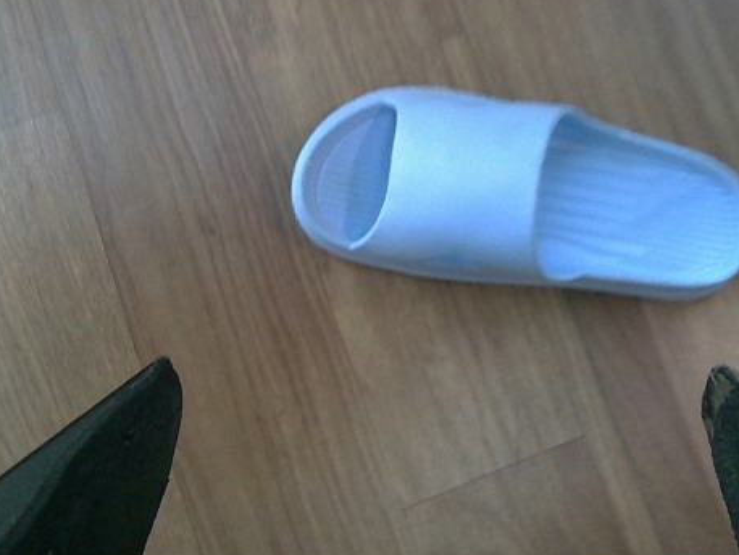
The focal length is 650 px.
[request] am i right that point x=163, y=368 is further from camera than point x=175, y=173
[reply] No
[request] What depth would a depth sensor at the camera report for point x=609, y=241? (in centimetres)
[reply] Around 33.5 cm
[request] Please verify whether the lens is less than 80 cm from point x=331, y=210.
[reply] Yes
